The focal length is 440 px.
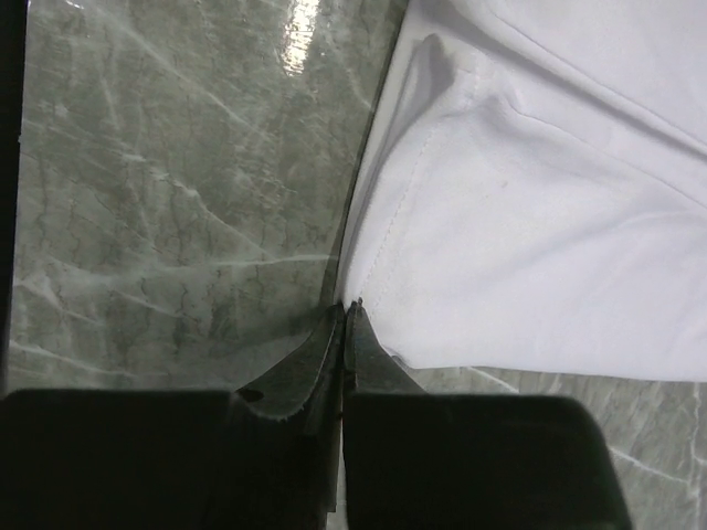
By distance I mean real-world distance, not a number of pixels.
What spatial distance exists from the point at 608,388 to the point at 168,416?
0.26 meters

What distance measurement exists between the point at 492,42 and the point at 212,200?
9.7 centimetres

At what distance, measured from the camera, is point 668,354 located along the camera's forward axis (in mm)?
236

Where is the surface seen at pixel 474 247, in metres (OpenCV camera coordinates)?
(0.042, -0.006, 0.162)

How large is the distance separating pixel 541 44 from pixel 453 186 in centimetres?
5.2

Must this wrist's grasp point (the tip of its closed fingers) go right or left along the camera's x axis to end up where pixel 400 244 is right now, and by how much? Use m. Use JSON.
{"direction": "right", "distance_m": 0.018}

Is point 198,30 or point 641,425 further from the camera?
point 641,425

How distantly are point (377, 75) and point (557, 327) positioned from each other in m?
0.14

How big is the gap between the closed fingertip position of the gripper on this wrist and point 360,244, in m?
0.03

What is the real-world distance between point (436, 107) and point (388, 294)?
0.210 feet

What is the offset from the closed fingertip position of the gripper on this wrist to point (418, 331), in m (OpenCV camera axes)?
(0.026, 0.008, 0.015)

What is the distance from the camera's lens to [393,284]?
6.07 inches

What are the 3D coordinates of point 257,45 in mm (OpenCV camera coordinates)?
(-28, -58, 115)

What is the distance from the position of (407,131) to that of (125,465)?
0.12 m

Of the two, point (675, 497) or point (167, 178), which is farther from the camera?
point (675, 497)

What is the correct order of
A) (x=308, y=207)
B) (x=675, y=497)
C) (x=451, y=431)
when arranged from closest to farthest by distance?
(x=451, y=431)
(x=308, y=207)
(x=675, y=497)

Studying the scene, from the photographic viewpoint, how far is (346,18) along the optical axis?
121 millimetres

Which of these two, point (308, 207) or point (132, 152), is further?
point (308, 207)

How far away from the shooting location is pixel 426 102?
0.432 feet

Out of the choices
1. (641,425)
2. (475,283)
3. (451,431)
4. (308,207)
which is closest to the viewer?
(451,431)

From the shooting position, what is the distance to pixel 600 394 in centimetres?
23.5

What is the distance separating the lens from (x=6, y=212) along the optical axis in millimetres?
106

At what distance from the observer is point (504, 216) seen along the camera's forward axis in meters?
0.16

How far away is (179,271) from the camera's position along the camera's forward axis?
0.13 m

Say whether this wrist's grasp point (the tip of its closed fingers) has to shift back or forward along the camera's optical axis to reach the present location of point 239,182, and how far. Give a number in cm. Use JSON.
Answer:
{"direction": "back", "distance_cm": 2.4}

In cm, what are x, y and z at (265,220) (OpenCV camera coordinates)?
(-2.9, -1.3, 13.2)

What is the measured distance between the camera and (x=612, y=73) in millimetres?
155
